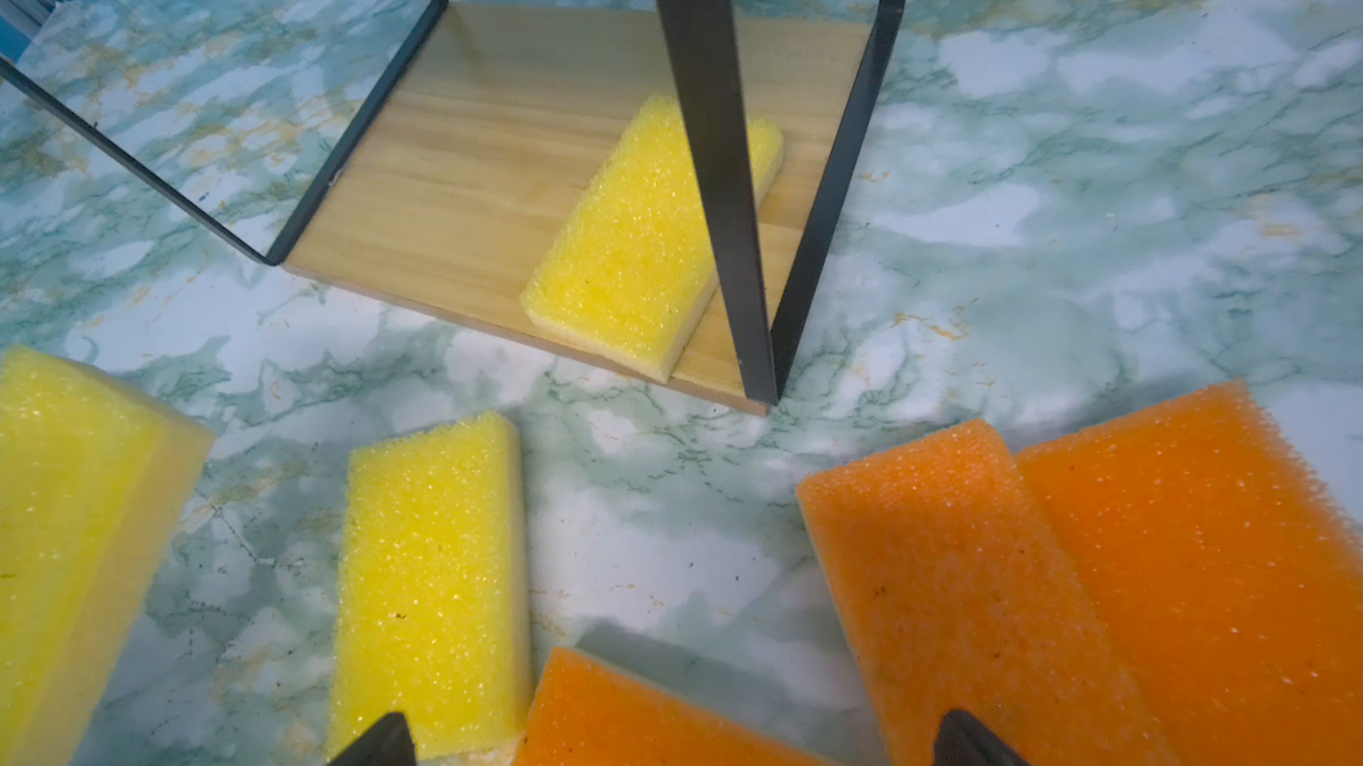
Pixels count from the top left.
Query: Suppose the orange rectangular foam sponge at (1245, 601) and the bright yellow rectangular sponge at (435, 569) swapped spots. In the image, which side of the bright yellow rectangular sponge at (435, 569) would the orange rectangular foam sponge at (1245, 601) then be on: left or right?
Result: Left.
Query: Which direction should a lid resting on the bright yellow rectangular sponge at (435, 569) be shifted in the image to cover the orange rectangular foam sponge at (1245, 601) instead, left or right?
Result: Right.
